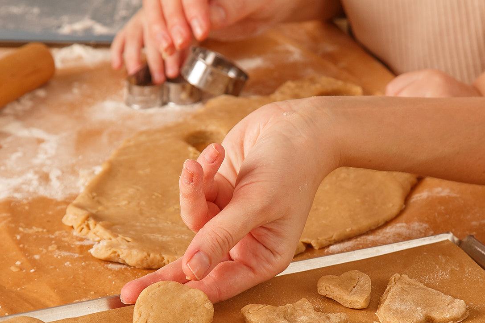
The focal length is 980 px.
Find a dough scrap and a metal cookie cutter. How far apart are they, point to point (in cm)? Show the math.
Dough scrap: pixel (153, 185), depth ≈ 80.7 cm
Metal cookie cutter: pixel (213, 72), depth ≈ 95.8 cm
Offset across the image ≈ 13.3 cm
Depth offset = 95.8 - 80.7 = 15.1 cm
Straight-line distance = √(offset across the image² + depth offset²) = √(13.3² + 15.1²) = 20.1 cm
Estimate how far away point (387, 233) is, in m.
0.773
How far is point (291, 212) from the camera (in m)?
0.639
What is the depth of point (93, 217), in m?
0.756
